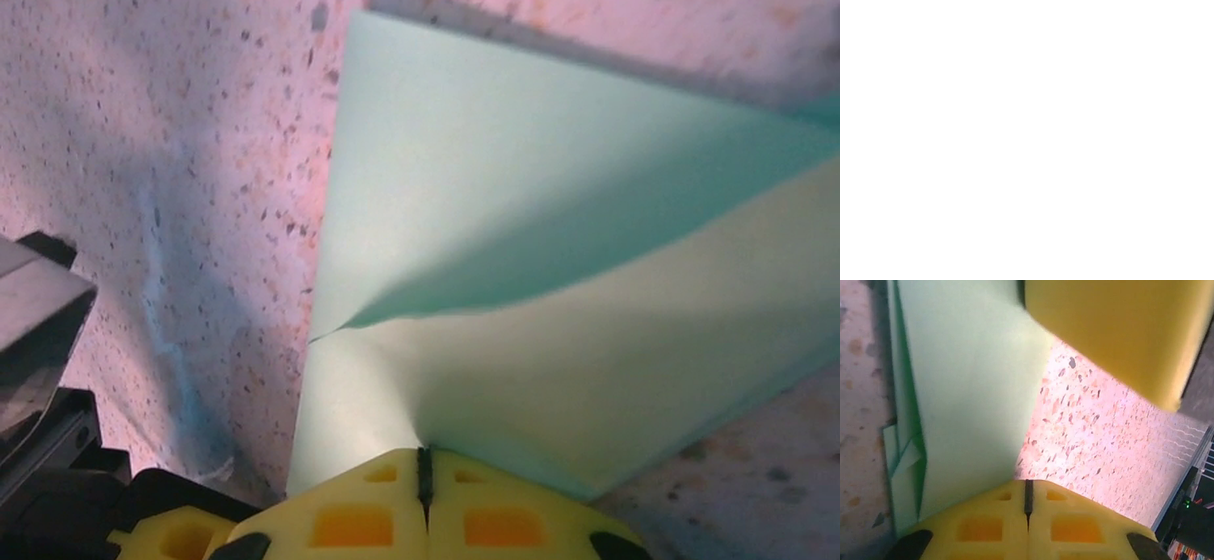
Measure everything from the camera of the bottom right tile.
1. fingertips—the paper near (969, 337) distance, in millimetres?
55 mm.
